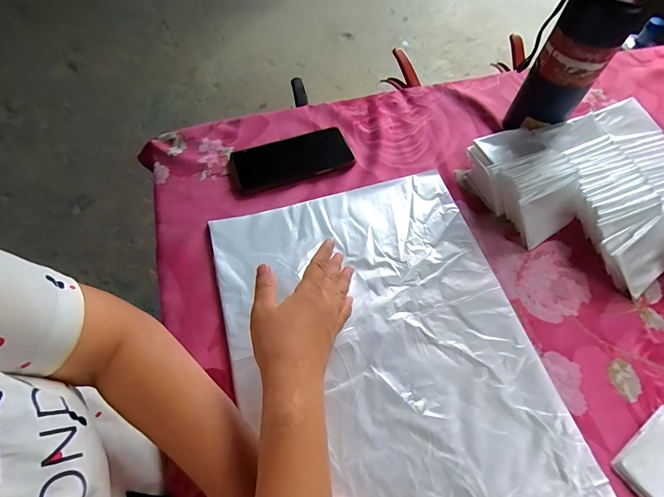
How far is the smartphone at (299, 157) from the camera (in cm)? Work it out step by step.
Edges: (231, 177), (350, 147)
Actual span across the view: about 17.5 cm
Span in pixels = sqrt((350 - 231)^2 + (177 - 147)^2) = 123 px
Focal length: about 360 px
Distance = focal length * actual span / span in pixels = 360 * 17.5 / 123 = 51.2 cm
